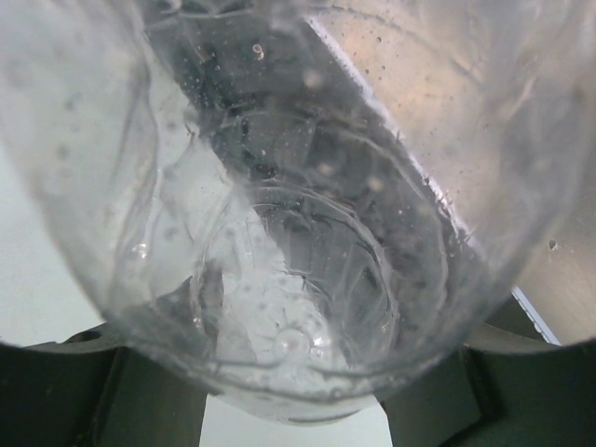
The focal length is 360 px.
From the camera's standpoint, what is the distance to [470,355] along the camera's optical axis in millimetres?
62

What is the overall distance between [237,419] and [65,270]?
16.6cm

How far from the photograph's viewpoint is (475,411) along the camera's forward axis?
0.200 feet

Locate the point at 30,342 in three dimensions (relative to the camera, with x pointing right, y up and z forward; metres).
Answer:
(-0.188, -0.080, 0.249)

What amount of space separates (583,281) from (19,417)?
41.8cm

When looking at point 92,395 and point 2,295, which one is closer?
point 92,395

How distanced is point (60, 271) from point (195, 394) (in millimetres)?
213

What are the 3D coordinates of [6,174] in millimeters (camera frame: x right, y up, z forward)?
(-227, 40, 277)

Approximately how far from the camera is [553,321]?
32.0cm

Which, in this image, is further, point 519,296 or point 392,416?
point 519,296

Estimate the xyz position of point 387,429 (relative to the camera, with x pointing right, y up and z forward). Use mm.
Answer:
(66, -155, 275)

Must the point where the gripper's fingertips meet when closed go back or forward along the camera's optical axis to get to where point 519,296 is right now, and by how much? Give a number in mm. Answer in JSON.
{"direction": "forward", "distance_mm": 171}

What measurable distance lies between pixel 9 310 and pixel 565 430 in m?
0.317

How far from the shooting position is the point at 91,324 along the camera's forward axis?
0.259 meters

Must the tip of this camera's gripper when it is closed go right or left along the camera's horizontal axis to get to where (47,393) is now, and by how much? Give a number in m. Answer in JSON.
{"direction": "left", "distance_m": 0.034}

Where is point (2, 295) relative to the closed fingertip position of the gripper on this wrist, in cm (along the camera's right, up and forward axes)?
(-20.9, -3.1, 10.5)

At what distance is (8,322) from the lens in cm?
25.0

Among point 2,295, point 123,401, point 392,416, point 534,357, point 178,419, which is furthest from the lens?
point 2,295

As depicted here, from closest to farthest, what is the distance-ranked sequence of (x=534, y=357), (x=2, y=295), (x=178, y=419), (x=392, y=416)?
(x=534, y=357), (x=178, y=419), (x=392, y=416), (x=2, y=295)

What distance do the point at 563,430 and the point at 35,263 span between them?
0.315 metres

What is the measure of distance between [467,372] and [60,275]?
288mm

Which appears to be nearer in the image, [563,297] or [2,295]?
[2,295]

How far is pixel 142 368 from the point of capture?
0.073 metres

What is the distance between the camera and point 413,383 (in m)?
0.095

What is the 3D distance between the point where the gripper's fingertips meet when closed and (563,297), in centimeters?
30.4

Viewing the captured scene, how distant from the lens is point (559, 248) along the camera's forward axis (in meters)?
0.342

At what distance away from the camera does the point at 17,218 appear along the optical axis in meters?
0.270
